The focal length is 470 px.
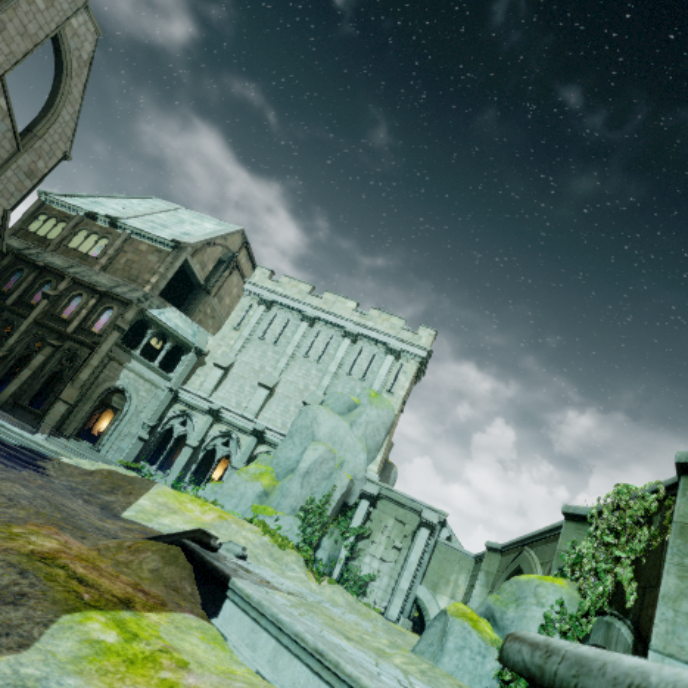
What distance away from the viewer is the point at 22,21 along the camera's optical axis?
23239mm

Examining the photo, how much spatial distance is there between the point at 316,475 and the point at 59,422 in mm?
14838

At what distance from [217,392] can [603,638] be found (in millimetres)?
25215

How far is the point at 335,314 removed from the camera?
32404 mm

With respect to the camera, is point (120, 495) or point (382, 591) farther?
point (382, 591)

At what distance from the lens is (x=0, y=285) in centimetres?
3068

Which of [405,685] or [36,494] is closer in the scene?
[405,685]

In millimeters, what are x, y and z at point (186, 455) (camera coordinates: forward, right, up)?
(27569, -9405, -6700)

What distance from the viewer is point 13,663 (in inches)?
176

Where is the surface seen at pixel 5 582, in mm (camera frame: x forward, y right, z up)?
(6134, -4574, -3224)

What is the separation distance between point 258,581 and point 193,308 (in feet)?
90.8

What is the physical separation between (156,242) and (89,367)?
34.5ft

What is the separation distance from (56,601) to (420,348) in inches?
1041

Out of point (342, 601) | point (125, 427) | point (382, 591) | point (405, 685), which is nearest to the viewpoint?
point (405, 685)

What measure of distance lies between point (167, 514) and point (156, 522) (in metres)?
1.05

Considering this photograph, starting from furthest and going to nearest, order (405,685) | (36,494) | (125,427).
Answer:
(125,427)
(36,494)
(405,685)

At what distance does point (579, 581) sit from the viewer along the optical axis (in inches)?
406

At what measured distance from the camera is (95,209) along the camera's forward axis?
35.6m

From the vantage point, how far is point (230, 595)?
8.25 metres

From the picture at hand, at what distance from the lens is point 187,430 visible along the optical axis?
29152 millimetres

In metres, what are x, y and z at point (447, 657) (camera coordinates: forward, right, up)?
(9.61, 2.15, -6.59)

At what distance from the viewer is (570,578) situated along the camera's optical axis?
10.6m

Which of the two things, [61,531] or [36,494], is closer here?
[61,531]
